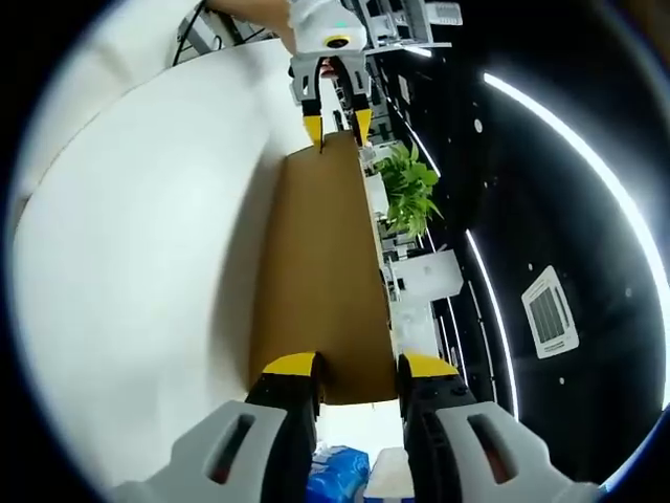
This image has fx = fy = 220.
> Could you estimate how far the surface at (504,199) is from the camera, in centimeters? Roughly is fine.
~260 cm
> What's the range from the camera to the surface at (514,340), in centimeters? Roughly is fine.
~274 cm
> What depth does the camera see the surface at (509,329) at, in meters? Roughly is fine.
~2.92 m
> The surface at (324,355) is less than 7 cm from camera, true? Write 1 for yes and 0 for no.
0
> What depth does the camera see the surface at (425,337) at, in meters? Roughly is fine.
~1.13 m
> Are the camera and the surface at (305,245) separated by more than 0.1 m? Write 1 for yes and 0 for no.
1
